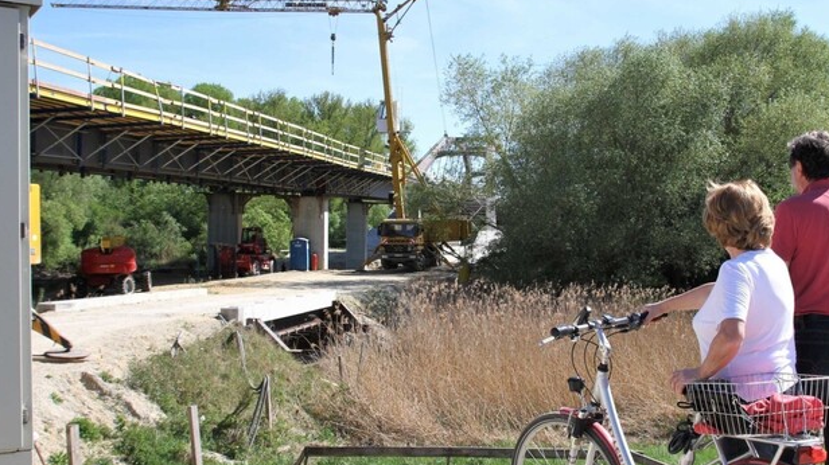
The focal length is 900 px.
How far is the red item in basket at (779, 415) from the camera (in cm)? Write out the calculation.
Endpoints: (743, 408), (824, 413)
Real size ≈ 30.0 cm
Apparent size = √((824 - 743)² + (413 - 408)²) = 81 px
Depth = focal length · real size / apparent size = 900 · 30.0 / 81 = 333.3 cm
